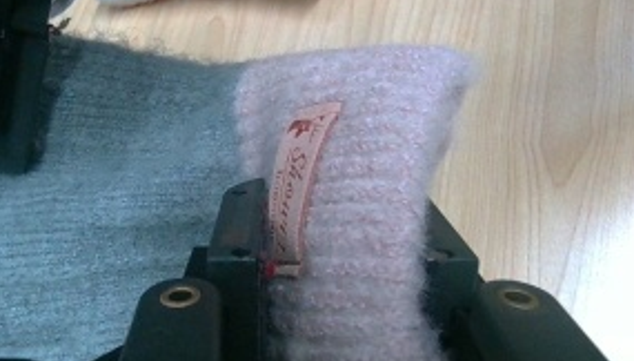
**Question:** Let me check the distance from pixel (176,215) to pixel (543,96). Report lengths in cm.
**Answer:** About 21.6 centimetres.

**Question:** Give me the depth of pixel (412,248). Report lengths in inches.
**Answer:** About 3.1 inches.

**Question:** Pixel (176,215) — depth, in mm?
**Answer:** About 119 millimetres.

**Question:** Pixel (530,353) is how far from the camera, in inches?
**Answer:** About 2.4 inches.

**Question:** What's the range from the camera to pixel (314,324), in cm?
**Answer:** About 7.9 centimetres.

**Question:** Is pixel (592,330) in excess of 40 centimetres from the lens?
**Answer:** No.

